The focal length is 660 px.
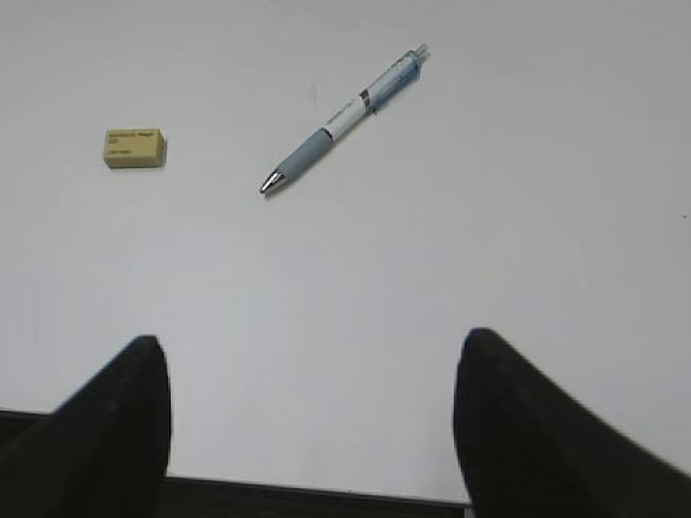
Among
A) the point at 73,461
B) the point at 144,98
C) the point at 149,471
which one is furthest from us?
the point at 144,98

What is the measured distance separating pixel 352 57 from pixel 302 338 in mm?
191

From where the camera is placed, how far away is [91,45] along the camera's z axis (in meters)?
0.437

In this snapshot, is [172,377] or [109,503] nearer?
[109,503]

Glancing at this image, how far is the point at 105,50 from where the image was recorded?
0.435 meters

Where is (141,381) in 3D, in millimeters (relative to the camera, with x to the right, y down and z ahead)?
(-31, 19, 102)

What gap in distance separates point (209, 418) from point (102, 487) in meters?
0.244

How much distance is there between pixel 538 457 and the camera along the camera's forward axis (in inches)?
3.37

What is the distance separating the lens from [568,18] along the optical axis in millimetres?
434

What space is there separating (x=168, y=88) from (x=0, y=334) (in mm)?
178

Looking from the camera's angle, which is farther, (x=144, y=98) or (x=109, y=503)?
(x=144, y=98)

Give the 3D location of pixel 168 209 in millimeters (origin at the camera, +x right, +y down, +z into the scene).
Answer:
(-102, -28, 378)

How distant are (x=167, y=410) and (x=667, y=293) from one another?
30.1 cm

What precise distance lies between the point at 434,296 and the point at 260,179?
12.2 centimetres

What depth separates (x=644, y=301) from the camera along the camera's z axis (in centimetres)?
34.6

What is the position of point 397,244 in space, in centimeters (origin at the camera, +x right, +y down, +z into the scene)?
(2.8, -0.8, 36.4)

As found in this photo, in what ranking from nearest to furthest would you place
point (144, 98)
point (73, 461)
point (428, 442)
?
point (73, 461) → point (428, 442) → point (144, 98)

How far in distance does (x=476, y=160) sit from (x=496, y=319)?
98 millimetres

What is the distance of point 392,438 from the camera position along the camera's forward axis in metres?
0.318

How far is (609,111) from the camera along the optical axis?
400 mm

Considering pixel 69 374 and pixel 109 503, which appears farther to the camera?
pixel 69 374

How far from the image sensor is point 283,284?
1.166 ft

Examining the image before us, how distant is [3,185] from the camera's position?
1.278 ft
